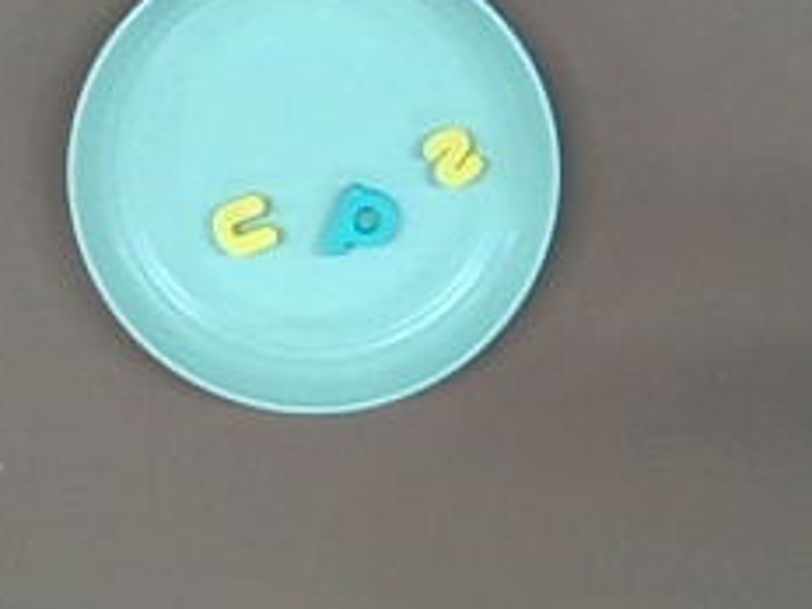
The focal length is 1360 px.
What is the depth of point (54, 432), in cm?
59.6
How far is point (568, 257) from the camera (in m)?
0.580
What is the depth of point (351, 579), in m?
0.612
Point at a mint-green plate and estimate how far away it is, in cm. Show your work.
Position in the image: (313, 33)
Opposite edges: (68, 175), (561, 175)
Size in pixels = 561 - 68 = 493 px
Real size: about 20.0 cm
Depth = focal length * real size / size in pixels = 1360 * 20.0 / 493 = 55.2 cm
